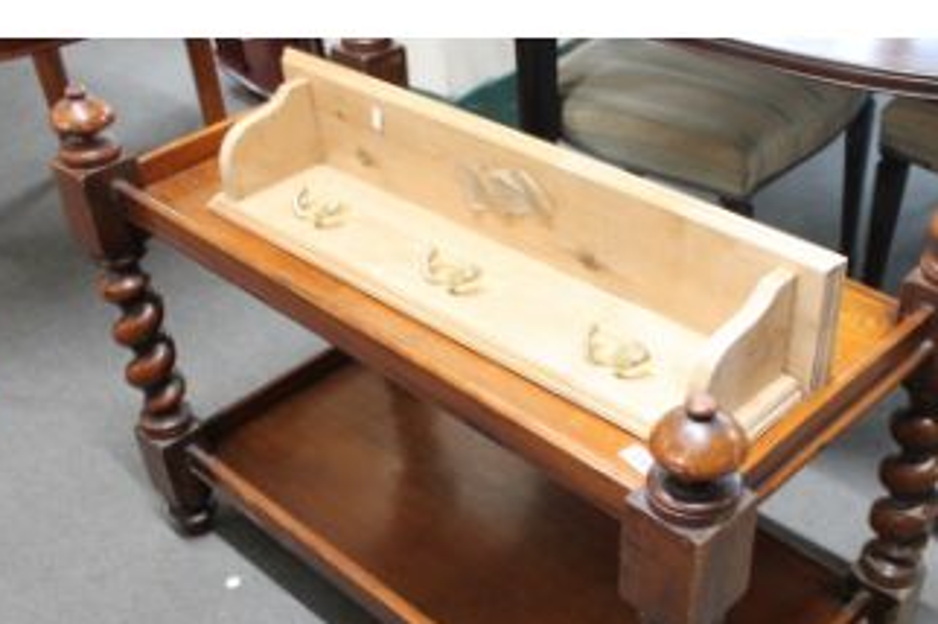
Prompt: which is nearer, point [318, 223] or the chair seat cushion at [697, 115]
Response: point [318, 223]

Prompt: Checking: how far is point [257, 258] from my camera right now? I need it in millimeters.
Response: 2237 mm

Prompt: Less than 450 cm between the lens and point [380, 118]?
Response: yes

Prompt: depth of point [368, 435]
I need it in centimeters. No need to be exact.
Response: 271 cm

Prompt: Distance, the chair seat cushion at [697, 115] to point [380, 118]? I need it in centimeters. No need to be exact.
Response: 72 cm

